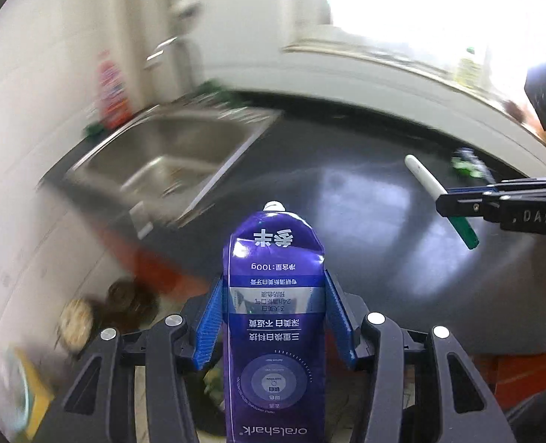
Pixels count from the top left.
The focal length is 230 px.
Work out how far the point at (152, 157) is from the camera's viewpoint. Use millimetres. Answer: It's 693 millimetres away.
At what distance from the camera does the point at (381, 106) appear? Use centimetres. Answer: It's roughly 48.9 centimetres from the lens.
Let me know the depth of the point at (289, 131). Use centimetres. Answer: Roughly 48.8 centimetres.
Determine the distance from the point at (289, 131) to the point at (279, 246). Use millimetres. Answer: Looks like 434 millimetres.
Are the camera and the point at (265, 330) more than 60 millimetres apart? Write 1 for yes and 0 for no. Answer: 1
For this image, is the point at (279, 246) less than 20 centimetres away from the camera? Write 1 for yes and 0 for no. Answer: 1
